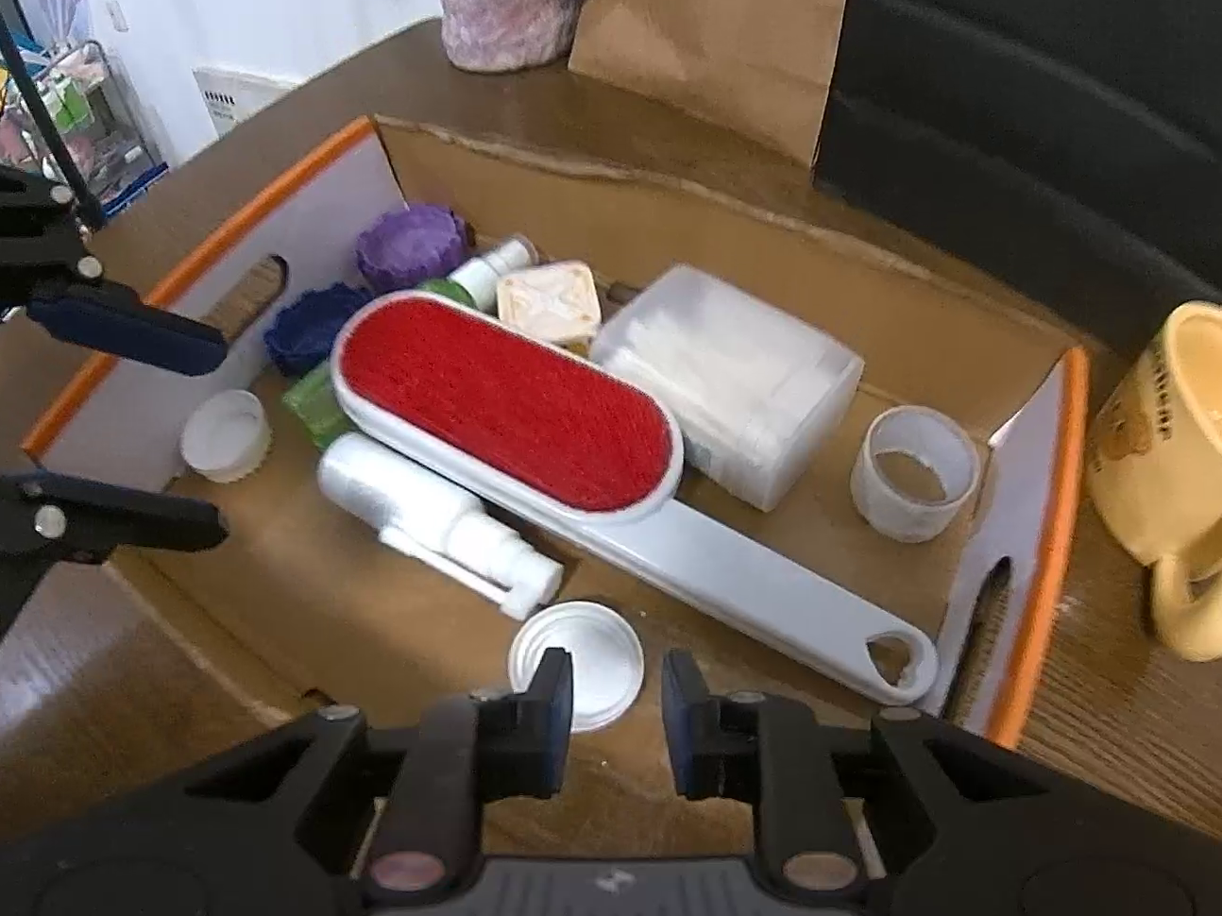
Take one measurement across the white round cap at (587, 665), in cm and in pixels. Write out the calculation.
Real span ≈ 4.2 cm
Edges: (527, 622), (634, 700)
Span in the image = √((634 - 527)² + (700 - 622)²) = 132 px
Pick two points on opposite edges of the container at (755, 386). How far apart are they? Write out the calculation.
Real span ≈ 8.7 cm
Edges: (625, 307), (821, 442)
Span in the image = √((821 - 625)² + (442 - 307)²) = 238 px
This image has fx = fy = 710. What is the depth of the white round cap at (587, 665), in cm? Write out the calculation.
Distance = focal length × real span / span in the image = 710 × 4.2 / 132 = 22.6 cm
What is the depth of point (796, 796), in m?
0.069
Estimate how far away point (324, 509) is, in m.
0.261
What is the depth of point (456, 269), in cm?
31.4
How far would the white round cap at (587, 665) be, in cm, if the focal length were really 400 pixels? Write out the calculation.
Distance = focal length × real span / span in the image = 400 × 4.2 / 132 = 12.7 cm
